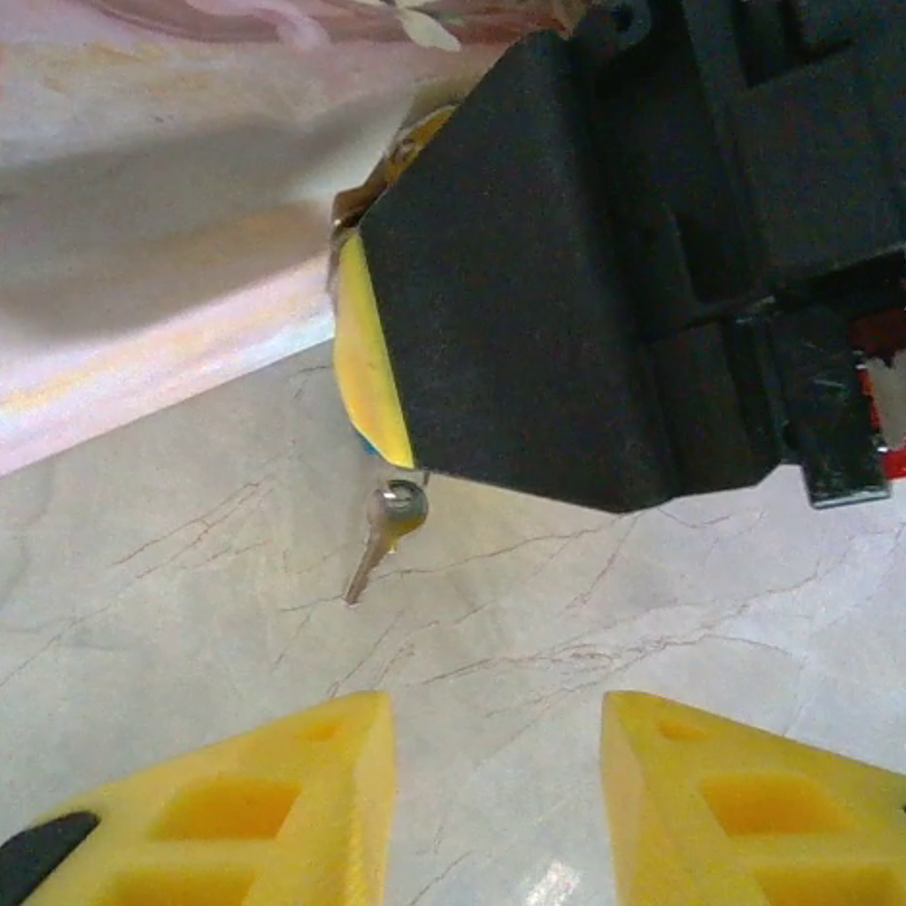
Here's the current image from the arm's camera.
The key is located 84mm from the end effector's fingertips.
